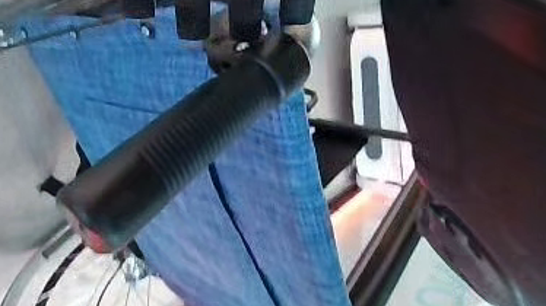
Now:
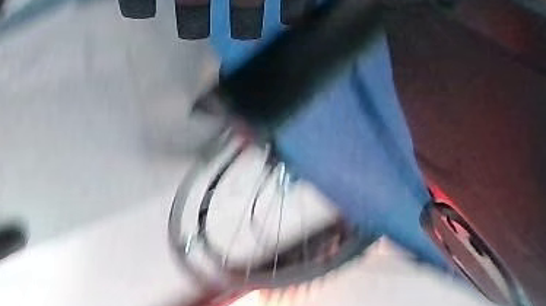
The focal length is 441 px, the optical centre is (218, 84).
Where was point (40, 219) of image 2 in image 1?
out of view
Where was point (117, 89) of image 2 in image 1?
out of view
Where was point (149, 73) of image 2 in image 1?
out of view
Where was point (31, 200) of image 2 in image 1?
out of view
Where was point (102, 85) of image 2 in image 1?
out of view
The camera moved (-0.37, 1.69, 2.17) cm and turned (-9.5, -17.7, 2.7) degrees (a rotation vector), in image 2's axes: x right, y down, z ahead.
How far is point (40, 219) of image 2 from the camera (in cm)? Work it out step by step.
In image 1: out of view, so can't triangulate
Depth ≈ 85.0 cm
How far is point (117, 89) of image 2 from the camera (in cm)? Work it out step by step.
In image 1: out of view, so can't triangulate
Depth ≈ 89.8 cm
